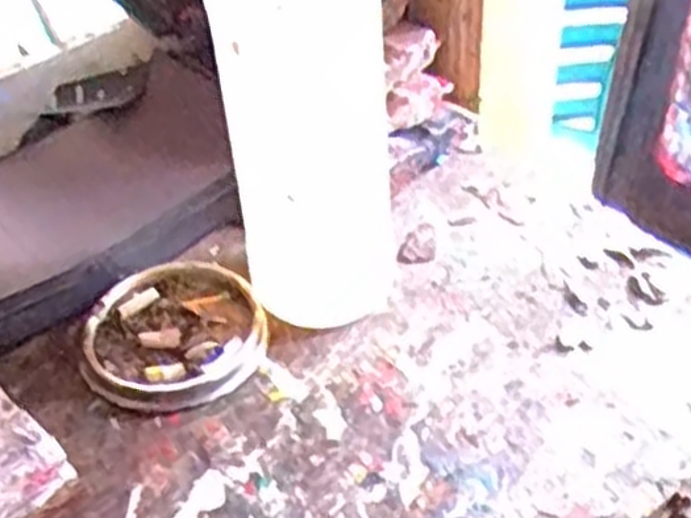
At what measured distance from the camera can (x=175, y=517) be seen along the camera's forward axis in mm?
471

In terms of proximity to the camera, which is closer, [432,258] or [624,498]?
[624,498]

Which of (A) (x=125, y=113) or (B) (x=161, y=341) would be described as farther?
(A) (x=125, y=113)

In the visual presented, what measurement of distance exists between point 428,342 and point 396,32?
0.22 metres

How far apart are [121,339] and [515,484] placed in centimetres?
22.6

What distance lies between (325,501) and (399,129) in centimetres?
25.8

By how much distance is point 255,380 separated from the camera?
529 mm

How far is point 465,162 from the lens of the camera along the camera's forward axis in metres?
0.65

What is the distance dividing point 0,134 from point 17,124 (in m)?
0.01

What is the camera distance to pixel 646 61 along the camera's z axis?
42.7cm

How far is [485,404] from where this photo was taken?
511 mm

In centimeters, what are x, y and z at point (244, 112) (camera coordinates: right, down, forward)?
(-5.0, -7.3, 48.5)

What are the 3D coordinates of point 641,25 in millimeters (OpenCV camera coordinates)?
(130, -102, 425)

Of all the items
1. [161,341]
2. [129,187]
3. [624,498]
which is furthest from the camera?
[129,187]

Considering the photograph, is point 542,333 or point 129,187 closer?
point 542,333

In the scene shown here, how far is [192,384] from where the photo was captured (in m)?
0.52

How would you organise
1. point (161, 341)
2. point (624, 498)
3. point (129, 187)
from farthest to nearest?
point (129, 187), point (161, 341), point (624, 498)

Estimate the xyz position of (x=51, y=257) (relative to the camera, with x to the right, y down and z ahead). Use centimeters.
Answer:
(-16.9, -0.1, 56.7)

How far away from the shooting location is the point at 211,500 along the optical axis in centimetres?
47.8

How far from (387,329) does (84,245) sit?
0.602 ft

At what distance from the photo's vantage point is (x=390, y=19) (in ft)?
2.07

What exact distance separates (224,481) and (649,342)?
0.781ft

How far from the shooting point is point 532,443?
492 millimetres
